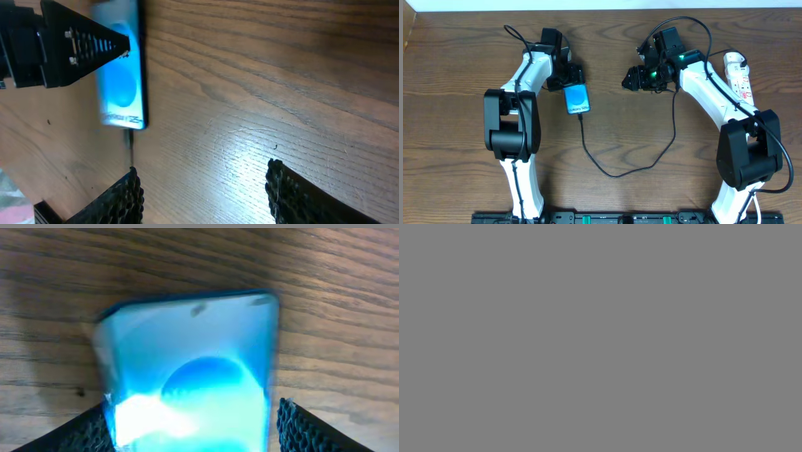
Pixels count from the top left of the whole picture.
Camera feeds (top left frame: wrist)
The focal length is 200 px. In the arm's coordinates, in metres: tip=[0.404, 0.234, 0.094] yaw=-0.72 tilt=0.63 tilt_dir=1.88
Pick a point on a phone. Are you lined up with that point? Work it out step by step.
Phone: at (122, 84)
Where the gripper would land, going straight down: (258, 138)
Error right in the picture ≈ -0.168 m
Error up in the picture ≈ 0.049 m
Picture right, in the arm's axes = (cos(yaw), sin(yaw)) = (cos(-0.72), sin(-0.72)) = (0.752, -0.659)
Picture up, in the arm's axes = (-sin(yaw), cos(yaw)) = (0.659, 0.752)
Move = error right · picture right + error up · picture up = -0.168 · (0.752, -0.659) + 0.049 · (0.659, 0.752) = (-0.094, 0.148) m
New position = tip + move = (0.404, 0.234) + (-0.094, 0.148) = (0.310, 0.382) m
Distance to move = √((-0.094)² + 0.148²) = 0.175 m
Lined up (within 0.02 m)? 0.175 ≥ 0.02, so no
